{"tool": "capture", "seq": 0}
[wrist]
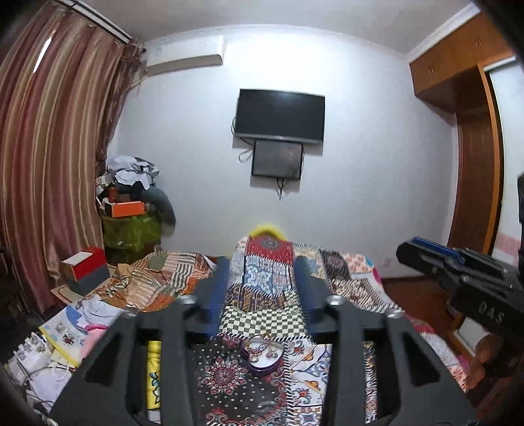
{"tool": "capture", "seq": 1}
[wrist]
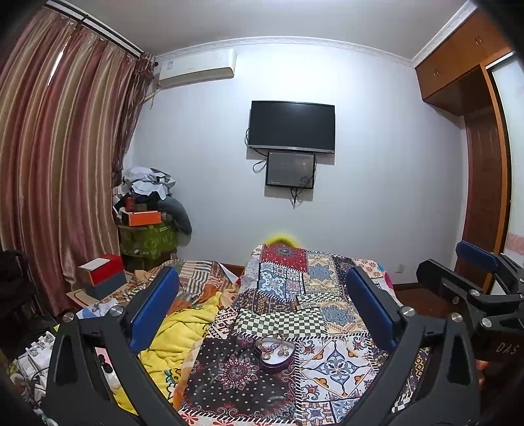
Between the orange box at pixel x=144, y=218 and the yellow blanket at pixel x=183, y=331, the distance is 1.2 m.
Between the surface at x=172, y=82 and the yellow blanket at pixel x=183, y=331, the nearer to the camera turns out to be the yellow blanket at pixel x=183, y=331.
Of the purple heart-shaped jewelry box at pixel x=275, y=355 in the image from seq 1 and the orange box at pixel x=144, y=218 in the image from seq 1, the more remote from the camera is the orange box.
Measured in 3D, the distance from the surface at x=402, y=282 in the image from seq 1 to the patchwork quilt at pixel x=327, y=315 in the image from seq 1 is 1.8 m.
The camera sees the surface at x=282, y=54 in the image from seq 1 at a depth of 1.6 m.
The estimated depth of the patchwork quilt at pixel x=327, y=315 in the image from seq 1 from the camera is 0.6 m.
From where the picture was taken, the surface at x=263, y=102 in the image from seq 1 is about 1.6 m away.
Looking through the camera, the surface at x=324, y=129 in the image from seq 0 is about 1.6 m away.
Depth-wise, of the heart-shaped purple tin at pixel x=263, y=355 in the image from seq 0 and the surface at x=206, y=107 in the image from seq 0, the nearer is the heart-shaped purple tin at pixel x=263, y=355 in the image from seq 0.
